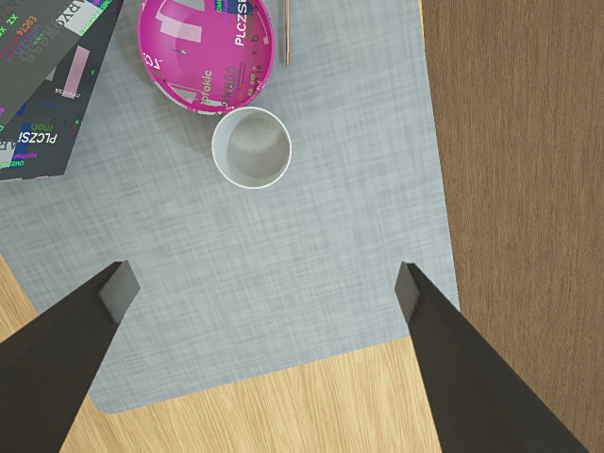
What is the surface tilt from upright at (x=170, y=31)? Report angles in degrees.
58
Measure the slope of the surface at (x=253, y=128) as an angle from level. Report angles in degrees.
0
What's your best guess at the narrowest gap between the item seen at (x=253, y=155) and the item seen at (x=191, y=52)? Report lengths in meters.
0.005
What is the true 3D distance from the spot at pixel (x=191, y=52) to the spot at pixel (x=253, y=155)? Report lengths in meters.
0.095
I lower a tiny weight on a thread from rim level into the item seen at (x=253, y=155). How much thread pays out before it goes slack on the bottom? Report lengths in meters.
0.053
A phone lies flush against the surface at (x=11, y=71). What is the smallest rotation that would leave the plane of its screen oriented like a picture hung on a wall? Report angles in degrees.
63
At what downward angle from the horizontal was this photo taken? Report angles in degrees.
74
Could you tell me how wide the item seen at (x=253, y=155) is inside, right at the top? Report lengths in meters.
0.055
